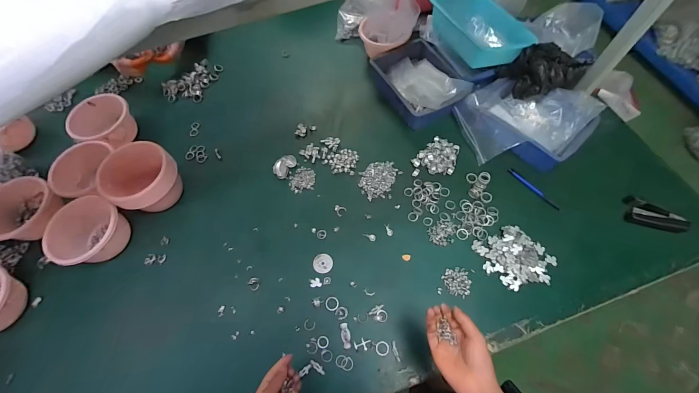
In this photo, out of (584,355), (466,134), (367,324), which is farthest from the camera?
(584,355)

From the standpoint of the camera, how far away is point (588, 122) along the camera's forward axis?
700mm

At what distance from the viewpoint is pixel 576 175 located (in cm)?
74.8

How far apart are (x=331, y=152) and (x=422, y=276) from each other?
38.0 centimetres

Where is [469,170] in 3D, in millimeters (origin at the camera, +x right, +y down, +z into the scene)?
(295, -64, 733)

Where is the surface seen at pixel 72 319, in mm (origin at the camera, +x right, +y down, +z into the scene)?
(-594, 263, 637)

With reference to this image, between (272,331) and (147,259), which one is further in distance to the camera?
(147,259)

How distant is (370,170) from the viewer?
2.429 feet

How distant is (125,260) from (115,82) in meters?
0.576

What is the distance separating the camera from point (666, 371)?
1.119m

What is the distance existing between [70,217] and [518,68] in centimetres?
109.2

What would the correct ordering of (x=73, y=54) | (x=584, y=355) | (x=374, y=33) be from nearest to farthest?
(x=73, y=54) < (x=374, y=33) < (x=584, y=355)

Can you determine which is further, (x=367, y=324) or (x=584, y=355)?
(x=584, y=355)

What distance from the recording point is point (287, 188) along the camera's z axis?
746 millimetres

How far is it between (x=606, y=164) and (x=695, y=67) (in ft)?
5.806

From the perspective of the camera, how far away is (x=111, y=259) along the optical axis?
26.36 inches

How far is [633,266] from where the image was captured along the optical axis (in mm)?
606

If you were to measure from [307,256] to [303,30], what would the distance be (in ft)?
2.487

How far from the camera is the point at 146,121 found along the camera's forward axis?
86.3 centimetres

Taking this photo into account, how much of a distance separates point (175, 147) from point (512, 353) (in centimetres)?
162.9

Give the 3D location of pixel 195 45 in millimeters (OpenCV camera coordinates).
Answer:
(-488, -477, 941)

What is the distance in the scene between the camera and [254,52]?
958 millimetres

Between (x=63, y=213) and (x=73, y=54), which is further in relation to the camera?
(x=63, y=213)
